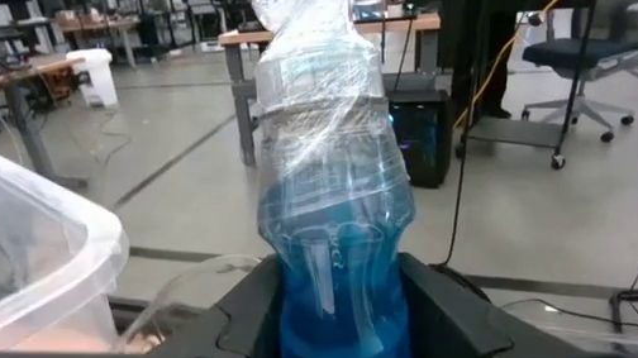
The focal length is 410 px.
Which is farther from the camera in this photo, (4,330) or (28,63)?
(28,63)

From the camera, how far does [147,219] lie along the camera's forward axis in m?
2.178

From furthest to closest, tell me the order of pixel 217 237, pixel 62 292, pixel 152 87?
pixel 152 87 → pixel 217 237 → pixel 62 292

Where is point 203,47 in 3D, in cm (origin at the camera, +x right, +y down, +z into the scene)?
(-177.7, -200.2, 624.9)

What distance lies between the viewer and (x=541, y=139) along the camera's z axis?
2593 mm

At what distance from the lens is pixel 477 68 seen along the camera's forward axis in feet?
8.240

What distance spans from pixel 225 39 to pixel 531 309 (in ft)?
6.487

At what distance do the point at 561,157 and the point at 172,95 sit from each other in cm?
381.0

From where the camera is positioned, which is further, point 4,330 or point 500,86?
point 500,86

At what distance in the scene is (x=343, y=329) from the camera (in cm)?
8.1

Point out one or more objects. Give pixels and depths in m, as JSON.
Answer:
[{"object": "blue bottle", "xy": [333, 261], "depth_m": 0.083}]

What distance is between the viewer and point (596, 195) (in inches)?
85.28

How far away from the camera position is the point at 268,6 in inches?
4.15

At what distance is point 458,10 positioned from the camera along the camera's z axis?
2.300m

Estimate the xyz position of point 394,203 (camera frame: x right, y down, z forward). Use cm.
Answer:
(1.6, 0.5, 8.9)

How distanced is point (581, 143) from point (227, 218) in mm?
2298

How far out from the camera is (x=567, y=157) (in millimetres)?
2586

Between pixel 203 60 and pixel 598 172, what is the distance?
16.935ft
